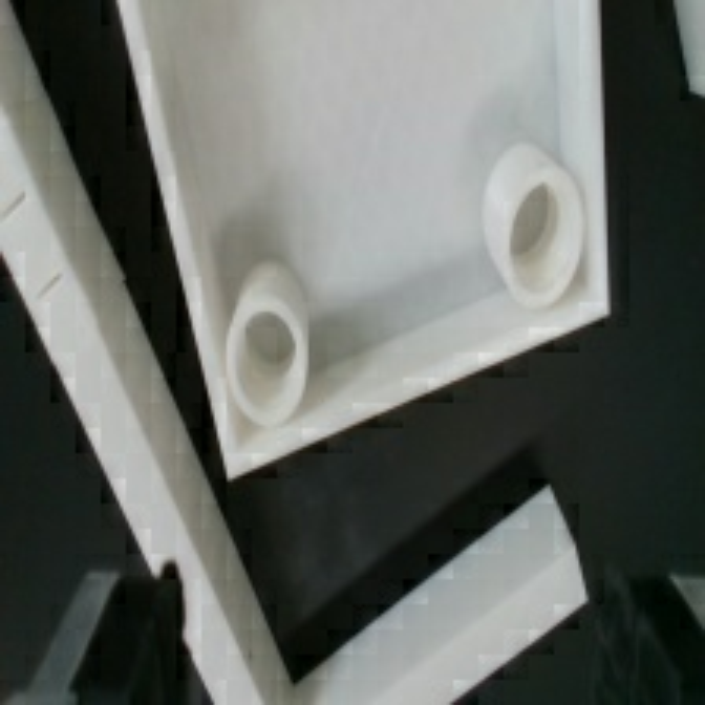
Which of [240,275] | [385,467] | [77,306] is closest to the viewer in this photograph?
[77,306]

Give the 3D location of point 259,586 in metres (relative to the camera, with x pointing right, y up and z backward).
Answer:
(-0.050, -0.068, -0.252)

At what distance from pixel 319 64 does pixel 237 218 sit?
49 millimetres

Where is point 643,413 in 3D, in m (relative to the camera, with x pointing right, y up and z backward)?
(0.141, -0.019, -0.246)

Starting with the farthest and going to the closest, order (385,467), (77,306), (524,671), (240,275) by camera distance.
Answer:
(524,671) → (385,467) → (240,275) → (77,306)

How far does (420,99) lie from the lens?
0.667 feet

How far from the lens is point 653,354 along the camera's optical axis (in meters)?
0.239

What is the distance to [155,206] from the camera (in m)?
0.207

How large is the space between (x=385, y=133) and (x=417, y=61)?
0.79 inches

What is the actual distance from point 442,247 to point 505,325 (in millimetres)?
33

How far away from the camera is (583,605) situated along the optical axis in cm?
27.0

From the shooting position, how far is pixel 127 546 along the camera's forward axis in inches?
9.56

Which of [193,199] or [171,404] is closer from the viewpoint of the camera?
[193,199]

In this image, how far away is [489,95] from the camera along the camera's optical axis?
0.672ft

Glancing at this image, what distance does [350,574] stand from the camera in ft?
0.834

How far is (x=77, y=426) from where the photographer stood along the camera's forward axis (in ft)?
0.745

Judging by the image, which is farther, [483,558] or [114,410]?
[483,558]

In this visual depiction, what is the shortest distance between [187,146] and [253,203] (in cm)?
2.8

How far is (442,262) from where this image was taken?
0.718 ft

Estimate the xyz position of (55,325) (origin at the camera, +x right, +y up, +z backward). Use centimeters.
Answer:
(-11.4, 0.5, -18.9)

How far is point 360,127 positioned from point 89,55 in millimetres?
106

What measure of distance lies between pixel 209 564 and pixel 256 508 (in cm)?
2.8
